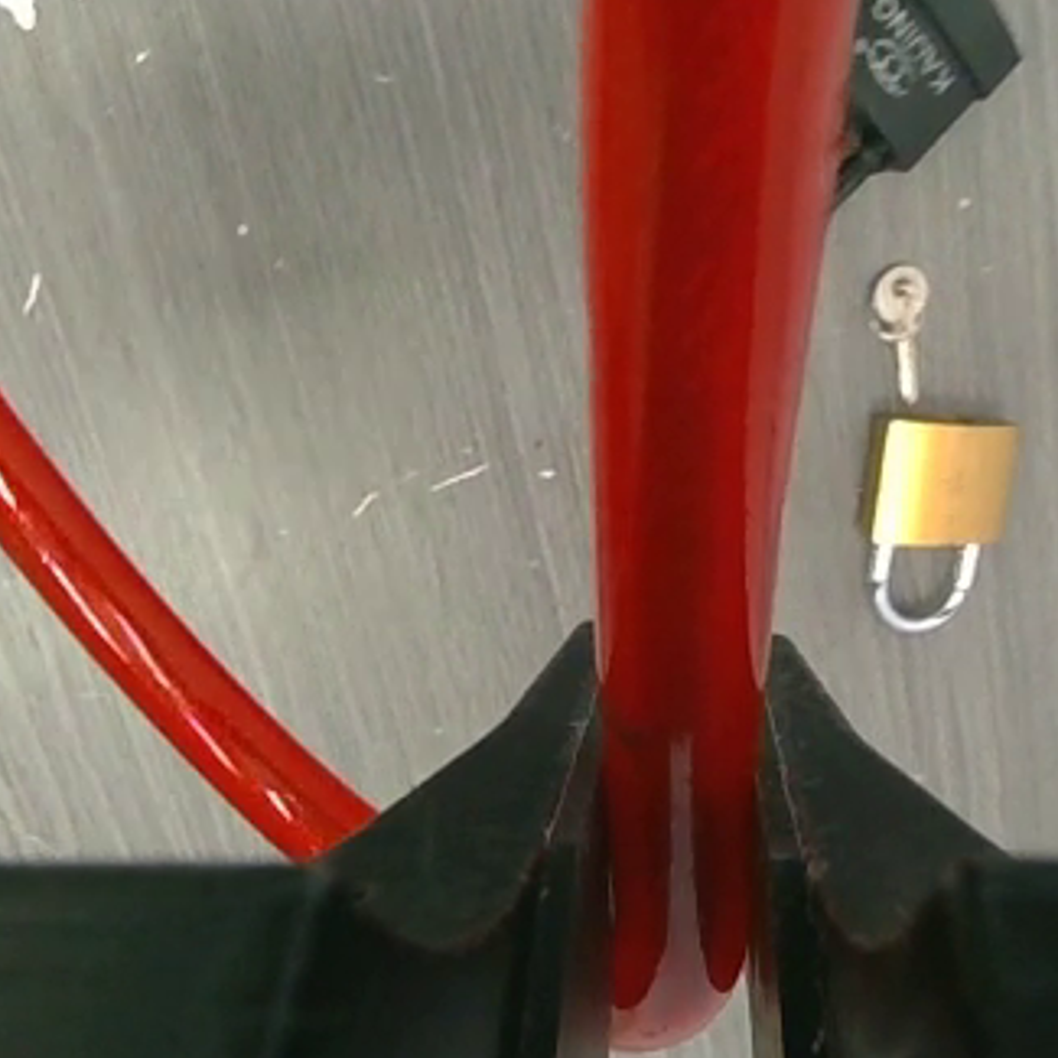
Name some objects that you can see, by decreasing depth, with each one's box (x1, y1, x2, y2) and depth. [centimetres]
brass padlock: [866, 264, 1019, 635]; 39.5 cm
silver key: [869, 264, 928, 407]; 39.1 cm

